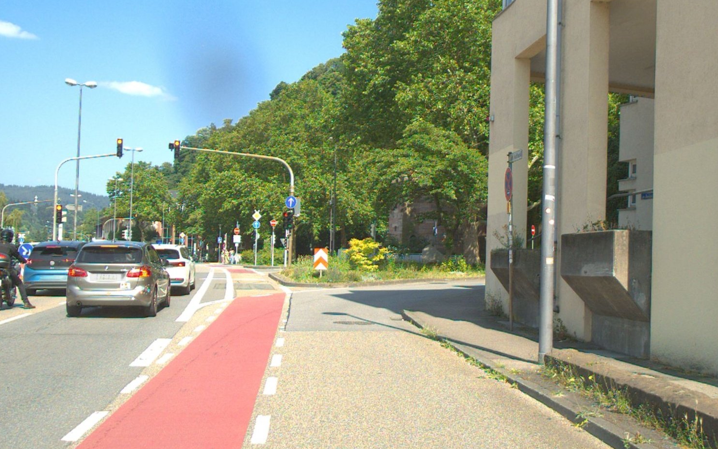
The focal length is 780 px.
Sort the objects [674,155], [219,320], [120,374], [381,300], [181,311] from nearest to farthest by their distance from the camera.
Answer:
[120,374]
[674,155]
[219,320]
[181,311]
[381,300]

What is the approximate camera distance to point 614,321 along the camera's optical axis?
11.9 metres

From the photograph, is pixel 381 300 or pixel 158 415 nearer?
pixel 158 415

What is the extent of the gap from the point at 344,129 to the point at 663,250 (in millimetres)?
45134

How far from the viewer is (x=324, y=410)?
23.8 ft

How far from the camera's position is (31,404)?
7.42 meters

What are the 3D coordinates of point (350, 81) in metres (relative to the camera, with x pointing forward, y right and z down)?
(51.91, -0.59, -8.99)

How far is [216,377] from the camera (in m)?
9.05

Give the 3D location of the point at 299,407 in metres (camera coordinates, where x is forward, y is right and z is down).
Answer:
(7.42, -0.56, 1.66)

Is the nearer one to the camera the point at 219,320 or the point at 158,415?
the point at 158,415

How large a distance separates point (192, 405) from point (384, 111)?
46.1 meters

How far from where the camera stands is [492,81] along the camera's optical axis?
17699 millimetres

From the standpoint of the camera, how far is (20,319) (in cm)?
1579

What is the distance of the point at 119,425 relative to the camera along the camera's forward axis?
666 centimetres

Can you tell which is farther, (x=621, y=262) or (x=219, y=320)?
(x=219, y=320)

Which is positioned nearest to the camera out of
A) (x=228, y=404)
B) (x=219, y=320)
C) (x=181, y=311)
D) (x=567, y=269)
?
(x=228, y=404)

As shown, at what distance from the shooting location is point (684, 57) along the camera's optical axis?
33.3 feet

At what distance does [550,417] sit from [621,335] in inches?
196

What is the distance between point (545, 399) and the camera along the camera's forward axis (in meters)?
8.00

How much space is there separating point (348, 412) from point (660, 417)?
272 cm

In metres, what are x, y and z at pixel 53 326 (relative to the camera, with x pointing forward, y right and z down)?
(14.15, -5.51, 1.77)

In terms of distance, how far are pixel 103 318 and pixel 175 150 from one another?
2313 cm

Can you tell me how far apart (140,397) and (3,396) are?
1336 millimetres
